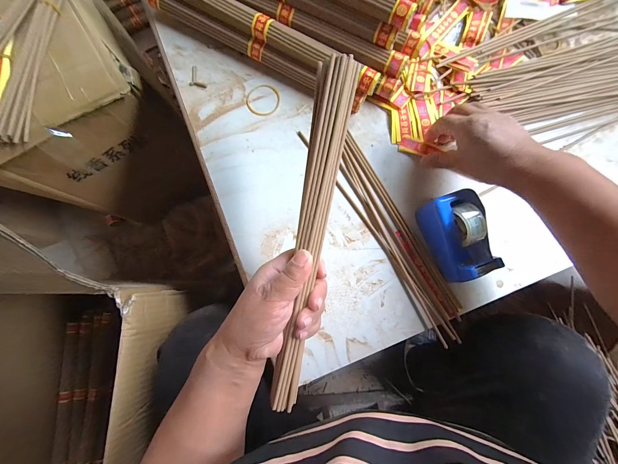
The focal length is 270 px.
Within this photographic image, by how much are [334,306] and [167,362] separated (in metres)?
0.217

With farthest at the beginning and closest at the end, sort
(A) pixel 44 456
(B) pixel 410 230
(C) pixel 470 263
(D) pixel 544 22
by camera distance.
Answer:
(A) pixel 44 456
(D) pixel 544 22
(B) pixel 410 230
(C) pixel 470 263

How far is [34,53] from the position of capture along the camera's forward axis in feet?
1.297

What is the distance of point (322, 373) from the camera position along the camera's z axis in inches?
12.29

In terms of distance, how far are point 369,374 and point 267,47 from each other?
762 millimetres

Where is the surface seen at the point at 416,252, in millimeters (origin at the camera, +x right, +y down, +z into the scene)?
(135, 26, 333)

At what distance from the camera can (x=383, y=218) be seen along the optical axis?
1.111 feet

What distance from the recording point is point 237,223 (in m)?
0.339

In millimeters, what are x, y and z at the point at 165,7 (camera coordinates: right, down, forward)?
(-191, -300, 360)

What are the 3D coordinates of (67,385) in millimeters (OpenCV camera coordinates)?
(-526, 334, 590)

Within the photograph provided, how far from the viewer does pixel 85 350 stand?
59.3 centimetres

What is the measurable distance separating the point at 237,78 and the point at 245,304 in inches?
12.10

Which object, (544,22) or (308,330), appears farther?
(544,22)

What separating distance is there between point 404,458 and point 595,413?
278mm

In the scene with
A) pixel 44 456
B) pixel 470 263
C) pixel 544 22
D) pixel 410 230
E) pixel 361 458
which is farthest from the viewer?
pixel 44 456

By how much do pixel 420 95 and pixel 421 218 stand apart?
16.8 centimetres

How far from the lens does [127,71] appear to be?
0.410m

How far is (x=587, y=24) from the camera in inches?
15.23

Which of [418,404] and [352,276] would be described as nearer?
[352,276]

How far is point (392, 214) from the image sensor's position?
34.0cm

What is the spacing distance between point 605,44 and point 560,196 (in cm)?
35.0

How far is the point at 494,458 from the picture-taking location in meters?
0.202

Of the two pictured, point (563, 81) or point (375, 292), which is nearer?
point (375, 292)
